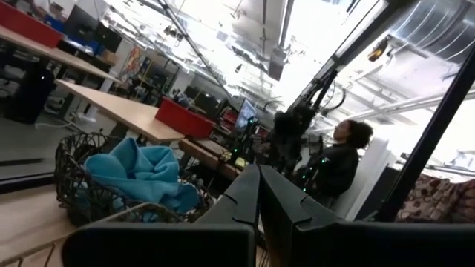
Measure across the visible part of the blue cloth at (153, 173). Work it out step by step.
Real size: about 18.9 cm
Edges: (91, 156), (192, 185)
Size in the image = sqrt((192 - 91)^2 + (185 - 156)^2) = 105 px
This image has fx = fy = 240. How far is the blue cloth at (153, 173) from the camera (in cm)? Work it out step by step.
Distance = focal length * real size / size in the image = 240 * 18.9 / 105 = 43.2 cm
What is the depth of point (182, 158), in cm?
184.3
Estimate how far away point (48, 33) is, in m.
2.636
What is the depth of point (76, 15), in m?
3.710
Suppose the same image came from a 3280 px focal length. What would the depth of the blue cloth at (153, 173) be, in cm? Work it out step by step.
Distance = focal length * real size / size in the image = 3280 * 18.9 / 105 = 590.4 cm
